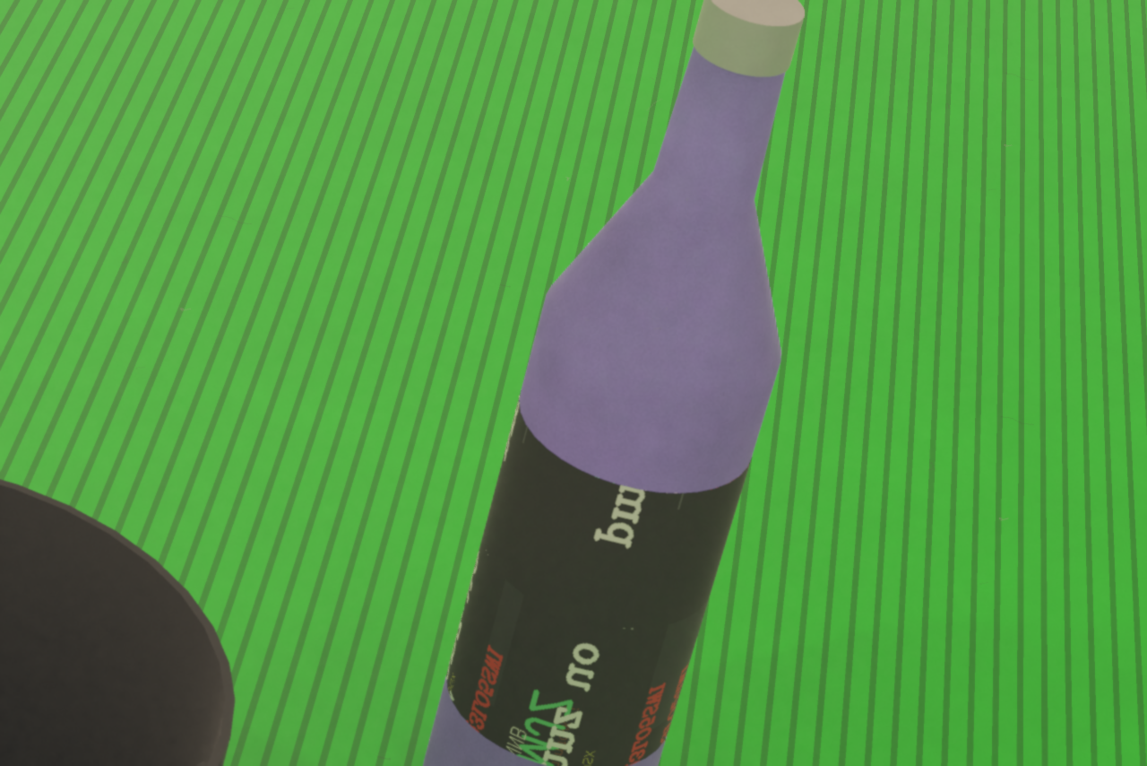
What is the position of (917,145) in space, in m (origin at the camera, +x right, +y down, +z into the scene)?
(0.161, -0.111, 1.732)

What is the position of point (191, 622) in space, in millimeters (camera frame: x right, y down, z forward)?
(-113, 71, 1095)

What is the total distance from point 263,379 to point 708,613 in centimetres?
20.1

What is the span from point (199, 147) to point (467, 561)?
0.297 meters

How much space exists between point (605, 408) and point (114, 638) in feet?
0.541

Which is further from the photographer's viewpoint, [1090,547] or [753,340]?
[1090,547]

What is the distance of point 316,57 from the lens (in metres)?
1.668

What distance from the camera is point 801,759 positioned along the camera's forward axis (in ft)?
4.265

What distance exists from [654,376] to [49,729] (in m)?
0.221

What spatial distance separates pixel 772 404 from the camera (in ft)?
4.926

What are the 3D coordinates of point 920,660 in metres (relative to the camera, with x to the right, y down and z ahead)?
(0.128, 0.102, 1.369)

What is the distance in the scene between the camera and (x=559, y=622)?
1.169m

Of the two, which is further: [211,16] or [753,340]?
[211,16]

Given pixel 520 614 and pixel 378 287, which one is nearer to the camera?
pixel 520 614

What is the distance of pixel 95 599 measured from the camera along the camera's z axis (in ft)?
3.704

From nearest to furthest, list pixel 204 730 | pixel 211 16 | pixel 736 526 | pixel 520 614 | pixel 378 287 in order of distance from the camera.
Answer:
pixel 204 730, pixel 520 614, pixel 736 526, pixel 378 287, pixel 211 16

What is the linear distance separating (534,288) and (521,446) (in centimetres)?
38.1

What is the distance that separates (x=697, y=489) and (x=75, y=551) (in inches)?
7.54

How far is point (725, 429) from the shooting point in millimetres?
1138

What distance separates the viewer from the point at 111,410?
138.7 centimetres

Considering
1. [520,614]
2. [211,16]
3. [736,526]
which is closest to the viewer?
[520,614]

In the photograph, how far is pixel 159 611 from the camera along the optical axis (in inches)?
43.69

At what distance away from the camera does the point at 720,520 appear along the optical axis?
116.5 centimetres
